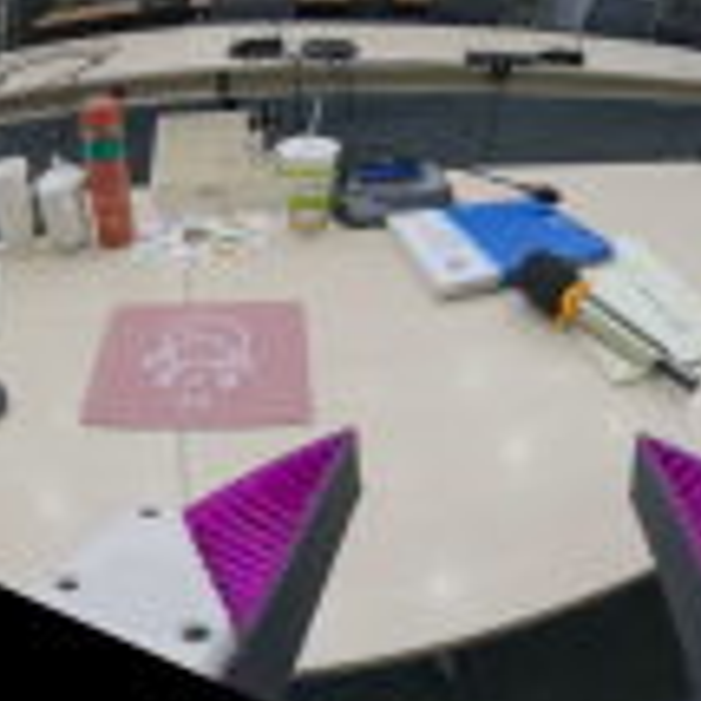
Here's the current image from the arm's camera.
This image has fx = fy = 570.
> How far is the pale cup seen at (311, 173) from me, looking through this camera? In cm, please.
around 79.5 cm
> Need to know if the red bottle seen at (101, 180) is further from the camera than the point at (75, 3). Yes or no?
no
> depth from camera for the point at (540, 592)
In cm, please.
around 42.3 cm
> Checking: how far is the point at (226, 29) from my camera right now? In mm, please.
around 2333 mm
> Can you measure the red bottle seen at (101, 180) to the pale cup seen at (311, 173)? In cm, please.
around 31.9 cm
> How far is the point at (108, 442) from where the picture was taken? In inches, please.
around 21.6 in
